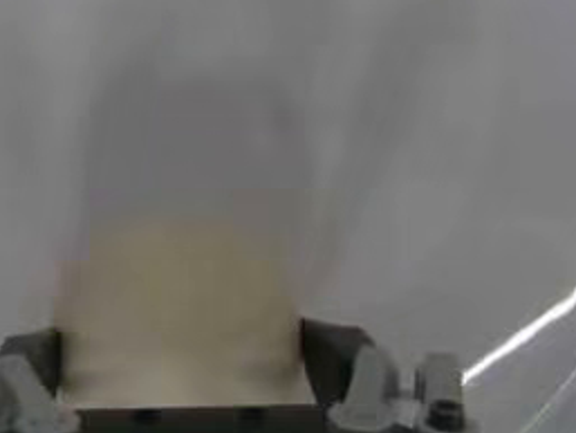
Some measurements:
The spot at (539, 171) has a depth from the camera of 0.265 m.
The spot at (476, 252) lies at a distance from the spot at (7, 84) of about 0.166 m.
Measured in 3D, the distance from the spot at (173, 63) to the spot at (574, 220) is 0.145 m.
